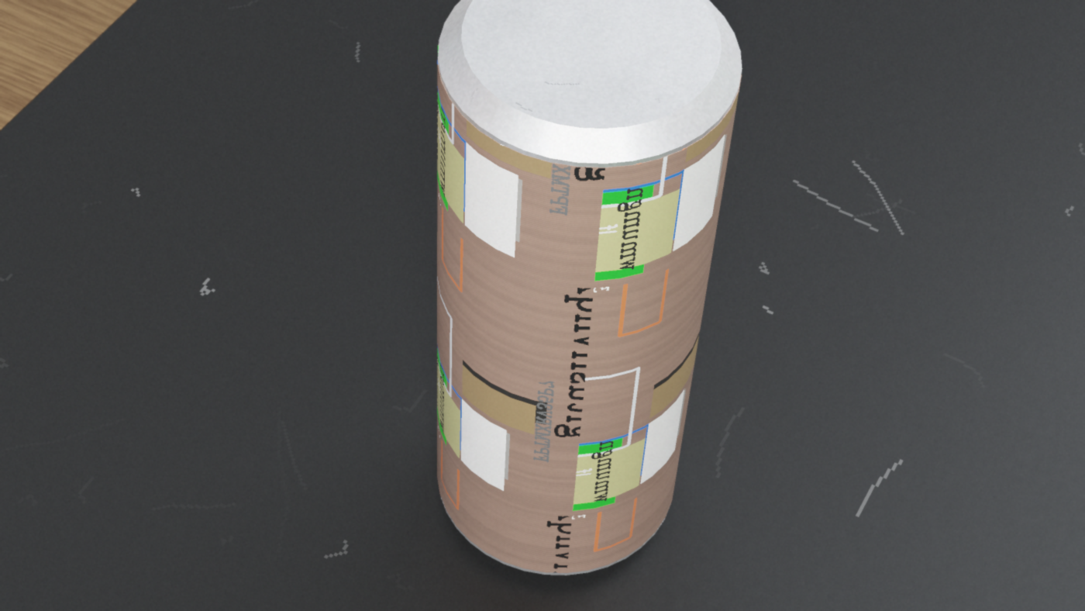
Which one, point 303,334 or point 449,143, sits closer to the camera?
point 449,143

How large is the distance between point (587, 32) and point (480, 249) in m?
0.04

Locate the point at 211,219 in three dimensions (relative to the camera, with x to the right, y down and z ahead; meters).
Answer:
(-0.083, -0.021, 0.483)

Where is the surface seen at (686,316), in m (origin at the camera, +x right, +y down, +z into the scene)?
(0.027, 0.002, 0.366)

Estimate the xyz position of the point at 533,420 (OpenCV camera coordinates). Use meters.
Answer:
(-0.002, 0.022, 0.375)

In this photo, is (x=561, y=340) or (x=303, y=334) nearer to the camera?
(x=561, y=340)

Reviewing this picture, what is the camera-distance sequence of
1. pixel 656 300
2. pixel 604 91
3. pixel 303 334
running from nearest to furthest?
pixel 604 91, pixel 656 300, pixel 303 334

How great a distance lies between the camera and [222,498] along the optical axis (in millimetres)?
430

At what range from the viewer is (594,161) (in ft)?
1.05

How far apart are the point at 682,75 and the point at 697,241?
0.115 ft

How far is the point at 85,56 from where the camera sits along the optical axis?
520 mm

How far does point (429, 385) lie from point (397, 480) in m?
0.03

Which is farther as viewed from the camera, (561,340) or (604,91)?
(561,340)

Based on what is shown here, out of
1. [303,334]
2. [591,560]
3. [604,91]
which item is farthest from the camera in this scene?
[303,334]

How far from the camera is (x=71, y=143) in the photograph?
499mm

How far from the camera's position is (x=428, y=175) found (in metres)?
0.50

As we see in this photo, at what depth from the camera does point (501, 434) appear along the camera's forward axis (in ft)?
1.25

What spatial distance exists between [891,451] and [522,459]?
0.10 m

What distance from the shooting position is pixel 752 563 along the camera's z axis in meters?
0.42

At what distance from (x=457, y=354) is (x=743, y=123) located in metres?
0.17

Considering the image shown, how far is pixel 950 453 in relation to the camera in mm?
446

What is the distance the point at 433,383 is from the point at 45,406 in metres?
0.09

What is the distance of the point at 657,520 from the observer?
419 millimetres
